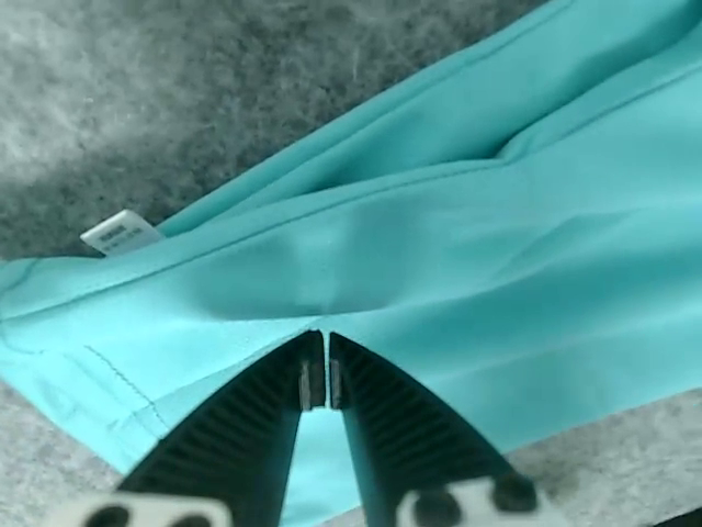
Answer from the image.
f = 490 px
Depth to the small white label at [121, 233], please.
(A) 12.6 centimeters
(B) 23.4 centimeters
(A)
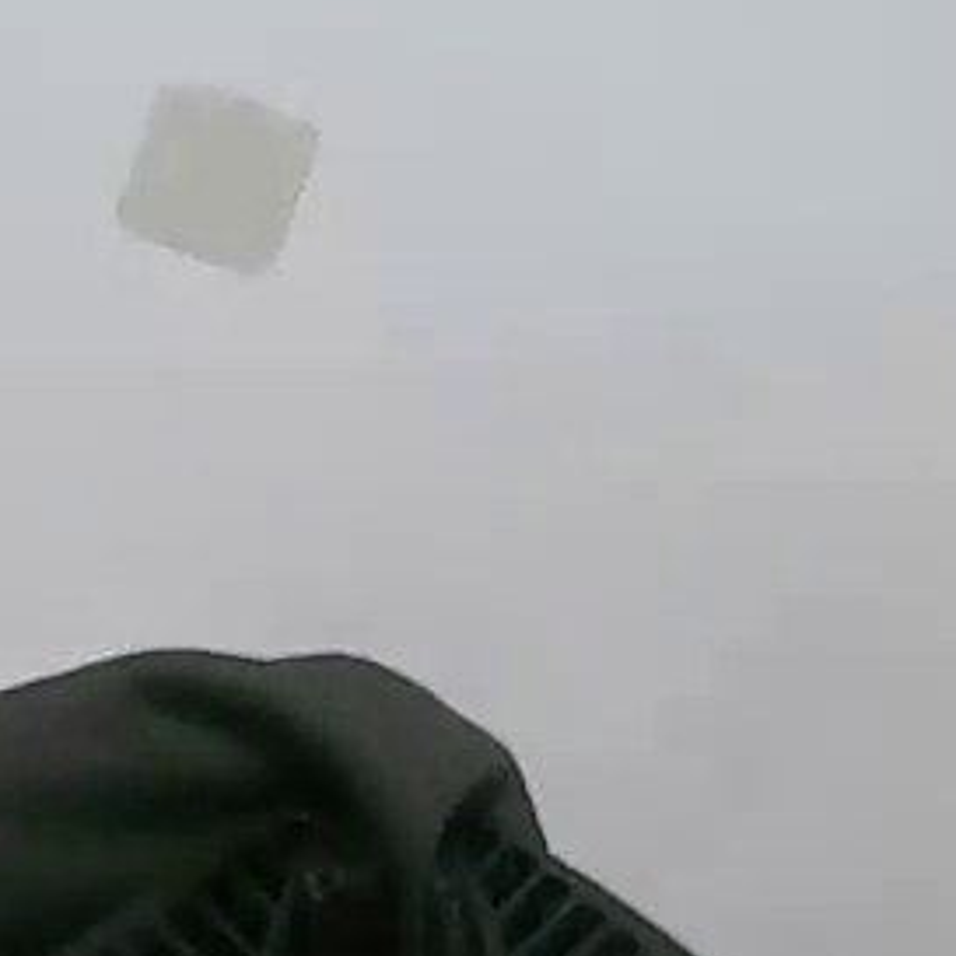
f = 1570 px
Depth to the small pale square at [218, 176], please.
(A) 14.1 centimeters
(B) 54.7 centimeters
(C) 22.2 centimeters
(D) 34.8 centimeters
(B)
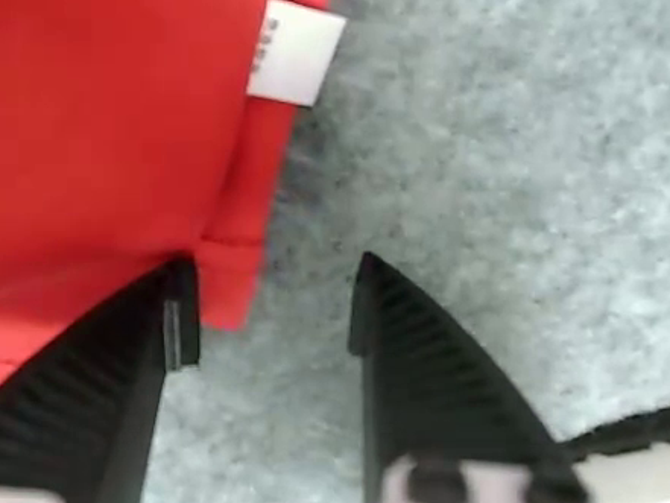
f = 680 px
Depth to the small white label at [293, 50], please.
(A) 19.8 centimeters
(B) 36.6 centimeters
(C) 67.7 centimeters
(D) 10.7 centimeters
(D)
